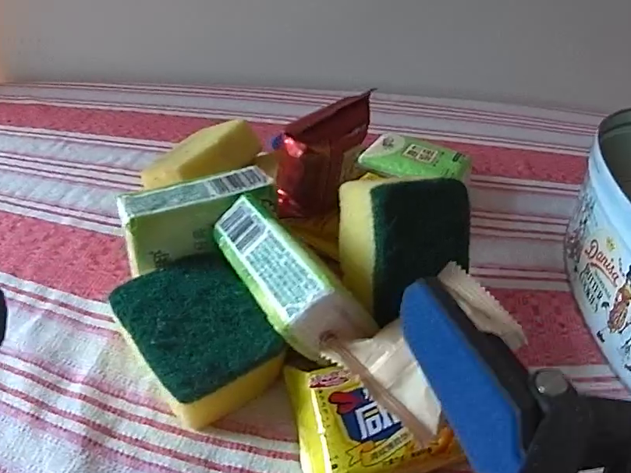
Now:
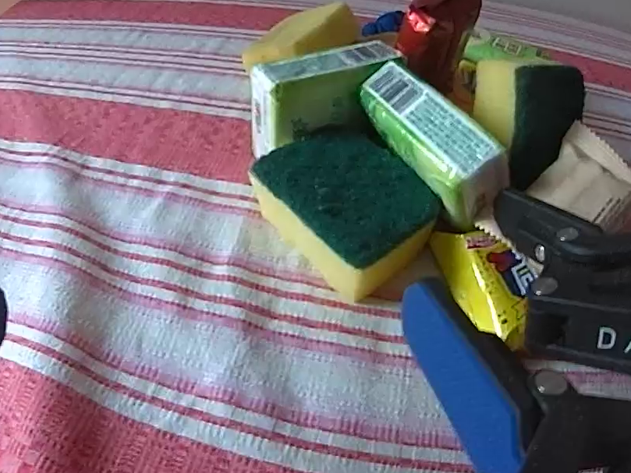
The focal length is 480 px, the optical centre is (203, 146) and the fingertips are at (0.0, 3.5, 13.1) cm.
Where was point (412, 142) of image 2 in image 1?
[254, 279]
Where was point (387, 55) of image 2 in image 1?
[256, 183]
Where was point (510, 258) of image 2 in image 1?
[358, 399]
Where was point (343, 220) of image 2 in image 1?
[174, 355]
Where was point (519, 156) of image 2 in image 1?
[383, 285]
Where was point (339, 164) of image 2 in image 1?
[188, 297]
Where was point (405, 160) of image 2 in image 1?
[253, 296]
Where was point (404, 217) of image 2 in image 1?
[238, 355]
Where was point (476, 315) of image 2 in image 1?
[313, 454]
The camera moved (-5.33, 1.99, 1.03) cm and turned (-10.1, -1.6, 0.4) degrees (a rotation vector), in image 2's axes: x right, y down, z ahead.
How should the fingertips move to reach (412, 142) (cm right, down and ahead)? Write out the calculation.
In image 1: (254, 279)
Lens distortion: too large to triangulate
Depth ≈ 16.8 cm
Right of the camera ≈ 7.9 cm
Down from the camera ≈ -0.2 cm
From the fingertips = (right, down, depth) − fingertips = (7.9, -0.2, 16.8) − (0.0, 3.5, 13.1) = (7.9, -3.7, 3.7) cm
Would the fingertips close on that exact spot? no
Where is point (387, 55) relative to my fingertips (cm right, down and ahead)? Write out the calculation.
In image 1: (256, 183)
Lens distortion: too large to triangulate
Depth ≈ 20.4 cm
Right of the camera ≈ 8.4 cm
Down from the camera ≈ -4.2 cm
From the fingertips = (right, down, depth) − fingertips = (8.4, -4.2, 20.4) − (0.0, 3.5, 13.1) = (8.4, -7.7, 7.3) cm
Would the fingertips close on that exact spot? no
